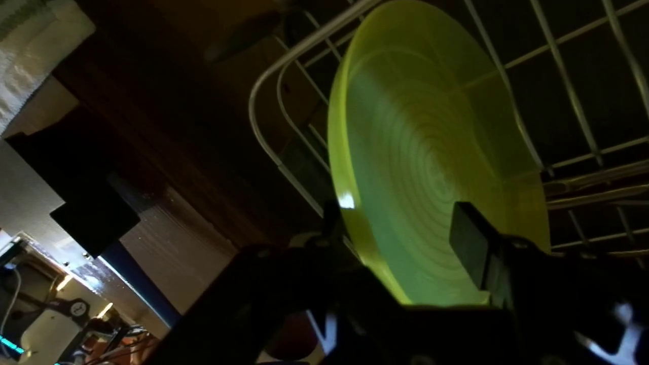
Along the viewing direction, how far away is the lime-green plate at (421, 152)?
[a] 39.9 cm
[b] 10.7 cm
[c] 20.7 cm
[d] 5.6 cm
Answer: c
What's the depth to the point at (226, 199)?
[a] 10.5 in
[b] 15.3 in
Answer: a
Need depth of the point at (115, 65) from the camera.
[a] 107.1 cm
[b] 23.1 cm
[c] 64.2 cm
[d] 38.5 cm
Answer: b
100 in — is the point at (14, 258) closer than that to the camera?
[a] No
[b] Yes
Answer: b
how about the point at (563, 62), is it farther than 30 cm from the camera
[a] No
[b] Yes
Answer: a
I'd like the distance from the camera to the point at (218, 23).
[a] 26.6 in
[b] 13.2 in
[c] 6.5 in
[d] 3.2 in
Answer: b
